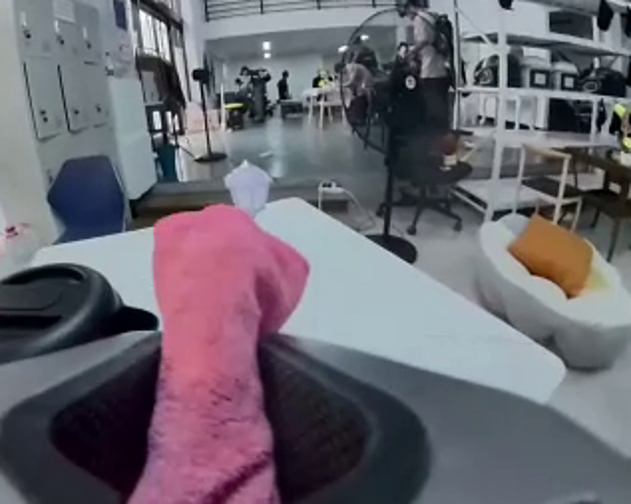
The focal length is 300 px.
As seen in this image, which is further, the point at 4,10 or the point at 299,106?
the point at 299,106

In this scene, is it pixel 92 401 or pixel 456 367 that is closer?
pixel 92 401

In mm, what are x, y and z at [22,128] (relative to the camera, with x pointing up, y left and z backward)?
(581, 1462, -952)

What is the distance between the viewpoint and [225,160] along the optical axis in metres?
3.291

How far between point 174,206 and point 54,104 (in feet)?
4.026

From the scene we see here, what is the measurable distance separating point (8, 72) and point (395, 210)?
2.908 m

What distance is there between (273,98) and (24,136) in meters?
3.735

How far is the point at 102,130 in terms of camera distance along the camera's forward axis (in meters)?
1.616

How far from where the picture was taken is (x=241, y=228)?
11.1cm

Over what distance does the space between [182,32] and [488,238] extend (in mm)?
4524

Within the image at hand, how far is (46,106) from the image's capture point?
3.395 feet

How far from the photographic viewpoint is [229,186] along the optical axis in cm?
47.7

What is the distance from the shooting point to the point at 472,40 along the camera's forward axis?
6.825 ft

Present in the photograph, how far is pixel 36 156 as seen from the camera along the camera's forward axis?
104.1 centimetres

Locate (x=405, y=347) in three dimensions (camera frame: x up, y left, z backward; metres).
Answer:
(-0.123, -0.117, -0.408)

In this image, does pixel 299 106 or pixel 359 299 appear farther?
pixel 299 106

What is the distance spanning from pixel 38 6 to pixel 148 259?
5.640 ft

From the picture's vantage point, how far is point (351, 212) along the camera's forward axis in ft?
8.233

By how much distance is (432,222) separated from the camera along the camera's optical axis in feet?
8.139

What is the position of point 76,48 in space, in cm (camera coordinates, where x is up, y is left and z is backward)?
(125.3, 143.3, -118.0)

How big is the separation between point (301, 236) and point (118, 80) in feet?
7.264

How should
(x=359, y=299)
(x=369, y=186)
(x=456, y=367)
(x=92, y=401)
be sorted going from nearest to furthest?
(x=92, y=401) → (x=456, y=367) → (x=359, y=299) → (x=369, y=186)

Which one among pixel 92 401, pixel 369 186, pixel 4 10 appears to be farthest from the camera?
pixel 369 186
